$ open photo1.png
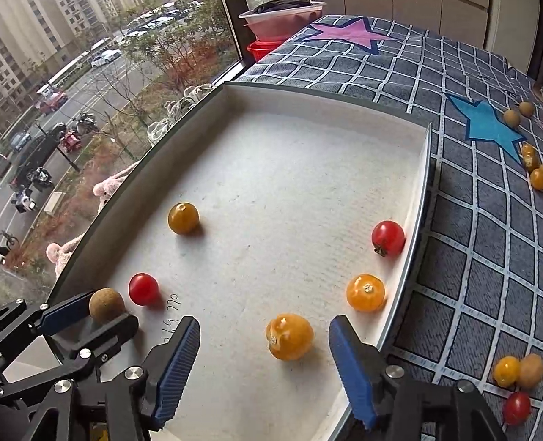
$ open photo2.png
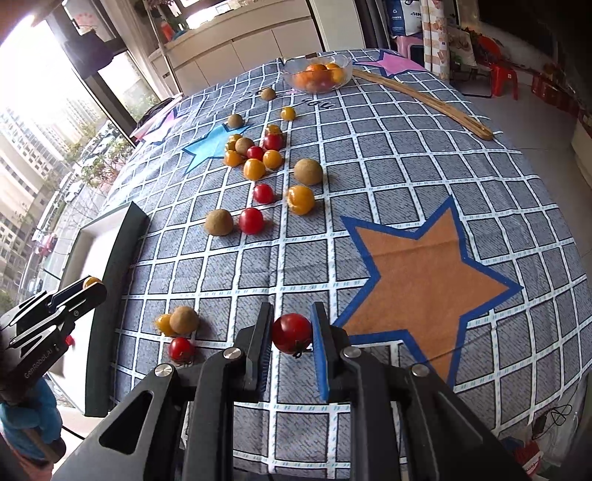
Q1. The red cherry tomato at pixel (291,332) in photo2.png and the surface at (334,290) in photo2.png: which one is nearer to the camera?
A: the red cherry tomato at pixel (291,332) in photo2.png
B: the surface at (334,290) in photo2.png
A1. A

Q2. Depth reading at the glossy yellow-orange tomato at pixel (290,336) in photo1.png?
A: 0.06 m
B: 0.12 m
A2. B

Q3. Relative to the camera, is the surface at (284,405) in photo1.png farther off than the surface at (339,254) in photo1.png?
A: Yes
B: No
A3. B

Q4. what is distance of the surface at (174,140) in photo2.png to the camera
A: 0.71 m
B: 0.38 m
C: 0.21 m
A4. B

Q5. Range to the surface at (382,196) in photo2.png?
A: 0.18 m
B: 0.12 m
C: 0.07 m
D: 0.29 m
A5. A

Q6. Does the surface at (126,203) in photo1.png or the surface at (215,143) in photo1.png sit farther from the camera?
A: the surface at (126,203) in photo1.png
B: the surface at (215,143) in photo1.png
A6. B

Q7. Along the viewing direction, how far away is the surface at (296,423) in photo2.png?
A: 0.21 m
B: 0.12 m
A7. B

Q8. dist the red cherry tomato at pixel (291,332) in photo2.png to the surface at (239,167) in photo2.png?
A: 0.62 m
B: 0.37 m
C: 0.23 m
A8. C

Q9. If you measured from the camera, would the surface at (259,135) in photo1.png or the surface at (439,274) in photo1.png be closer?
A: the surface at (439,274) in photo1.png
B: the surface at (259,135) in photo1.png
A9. A

